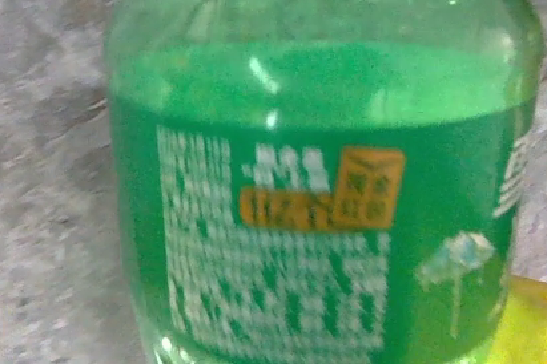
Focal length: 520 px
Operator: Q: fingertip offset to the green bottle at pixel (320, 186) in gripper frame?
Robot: 0.9 cm to the right / 4.0 cm up / 2.2 cm back
